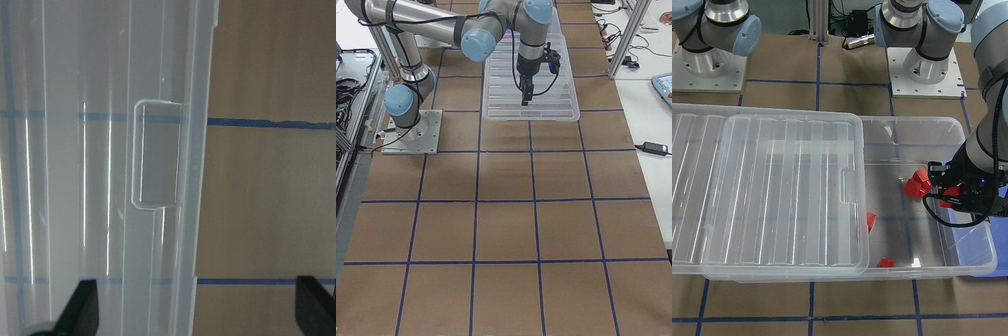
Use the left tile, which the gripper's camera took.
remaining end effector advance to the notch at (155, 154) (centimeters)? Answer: 29.1 centimeters
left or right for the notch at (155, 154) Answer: left
